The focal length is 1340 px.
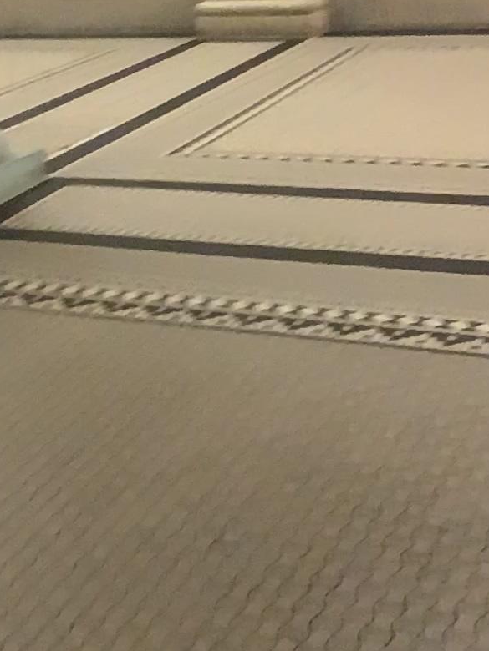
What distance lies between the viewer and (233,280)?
3.70 m

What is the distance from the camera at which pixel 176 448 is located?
2769 mm

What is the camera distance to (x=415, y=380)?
305 cm

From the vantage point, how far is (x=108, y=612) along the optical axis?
2.21 metres

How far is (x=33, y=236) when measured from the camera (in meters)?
4.12

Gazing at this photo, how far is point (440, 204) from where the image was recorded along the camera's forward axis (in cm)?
418

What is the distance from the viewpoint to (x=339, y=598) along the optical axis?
7.28 feet

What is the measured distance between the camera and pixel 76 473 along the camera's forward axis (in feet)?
8.78

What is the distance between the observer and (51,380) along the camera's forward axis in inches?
124
